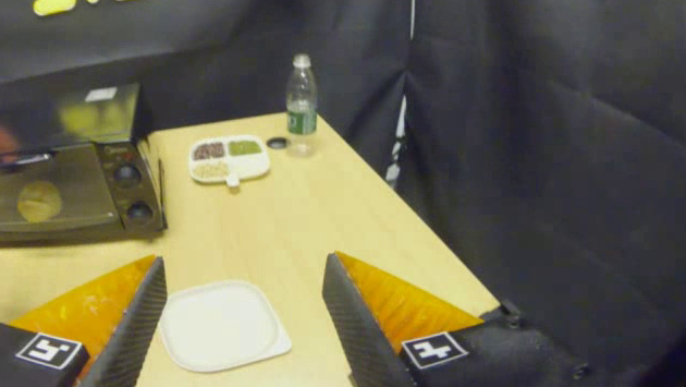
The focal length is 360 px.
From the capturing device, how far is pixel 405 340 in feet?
0.314

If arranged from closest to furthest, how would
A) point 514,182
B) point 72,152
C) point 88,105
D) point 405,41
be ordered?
1. point 72,152
2. point 88,105
3. point 514,182
4. point 405,41

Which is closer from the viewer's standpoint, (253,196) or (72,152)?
(72,152)

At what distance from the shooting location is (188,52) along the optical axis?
0.762 m

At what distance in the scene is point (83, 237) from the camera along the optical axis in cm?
44.1

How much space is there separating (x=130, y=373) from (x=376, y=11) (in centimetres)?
111.1

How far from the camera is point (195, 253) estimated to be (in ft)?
1.578

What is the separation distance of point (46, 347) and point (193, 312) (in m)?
0.383

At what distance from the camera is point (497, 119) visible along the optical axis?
89.4 cm

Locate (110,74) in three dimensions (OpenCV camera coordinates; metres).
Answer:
(-0.581, -0.330, 0.688)

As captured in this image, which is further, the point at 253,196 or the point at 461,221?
the point at 461,221

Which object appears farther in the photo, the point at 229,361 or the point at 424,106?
the point at 424,106

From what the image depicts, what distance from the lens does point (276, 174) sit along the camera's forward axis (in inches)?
25.64

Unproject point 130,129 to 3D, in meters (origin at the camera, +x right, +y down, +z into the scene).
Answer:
(-0.275, -0.089, 0.386)

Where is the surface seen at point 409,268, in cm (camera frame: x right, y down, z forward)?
(10.4, 12.7, 50.4)

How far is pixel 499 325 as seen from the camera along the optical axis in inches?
3.65

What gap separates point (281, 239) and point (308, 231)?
0.045 meters

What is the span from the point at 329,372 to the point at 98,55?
912mm

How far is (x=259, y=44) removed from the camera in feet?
2.757

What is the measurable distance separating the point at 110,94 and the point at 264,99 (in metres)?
0.512

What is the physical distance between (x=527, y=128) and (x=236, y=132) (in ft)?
2.461

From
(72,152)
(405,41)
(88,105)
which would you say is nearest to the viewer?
(72,152)

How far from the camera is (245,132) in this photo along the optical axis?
2.500 feet
